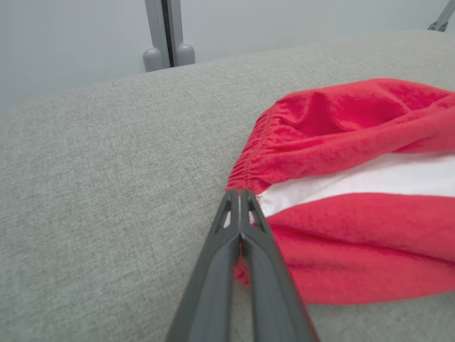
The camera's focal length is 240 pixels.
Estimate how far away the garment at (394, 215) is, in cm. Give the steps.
Real span ≈ 12.0 cm
Endpoints: (385, 78), (401, 298)
Apparent span = √((401 − 385)² + (298 − 78)²) = 221 px
Depth = focal length × real span ÷ apparent span = 240 × 12.0 ÷ 221 = 13.0 cm
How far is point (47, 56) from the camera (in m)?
0.413
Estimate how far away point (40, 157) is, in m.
0.150
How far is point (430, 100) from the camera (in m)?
0.141
